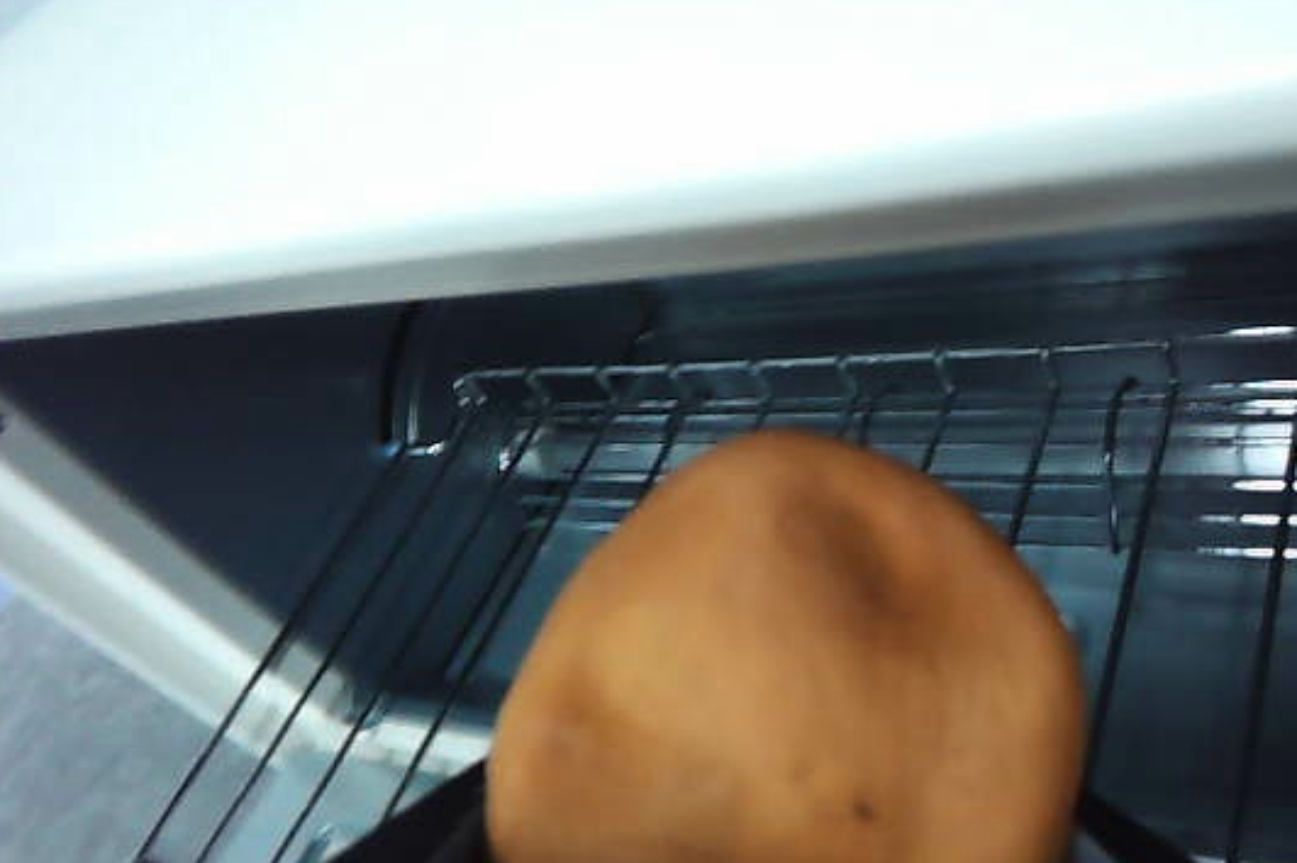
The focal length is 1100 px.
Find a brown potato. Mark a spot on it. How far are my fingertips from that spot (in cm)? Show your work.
Where the fingertips would meet: pixel (774, 781), depth ≈ 13.4 cm
Brown potato: pixel (788, 776), depth ≈ 8.9 cm
Forward = object depth − fingertip depth = 8.9 − 13.4 = -4.5 cm
Right of the fingertips ≈ 0.1 cm
Down from the fingertips ≈ -0.9 cm
Distance = √(forward² + right² + down²) = √((-4.5)² + 0.1² + (-0.9)²) = 4.6 cm
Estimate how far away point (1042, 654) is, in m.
0.100
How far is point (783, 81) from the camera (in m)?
0.090
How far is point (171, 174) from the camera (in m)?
0.133
